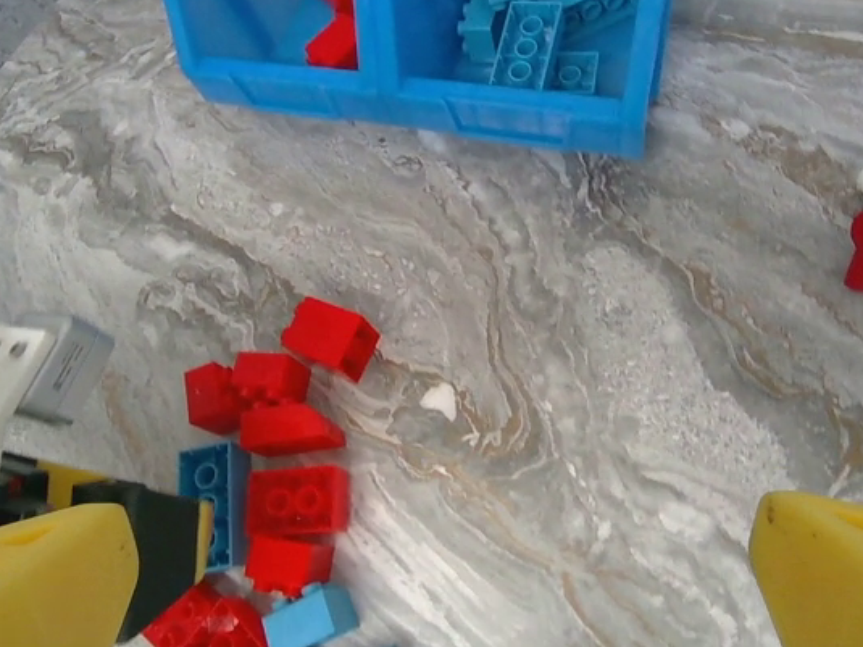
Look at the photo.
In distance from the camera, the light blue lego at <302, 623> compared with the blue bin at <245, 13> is closer.
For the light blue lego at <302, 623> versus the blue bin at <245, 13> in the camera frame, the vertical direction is down.
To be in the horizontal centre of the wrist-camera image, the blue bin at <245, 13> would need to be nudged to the right.
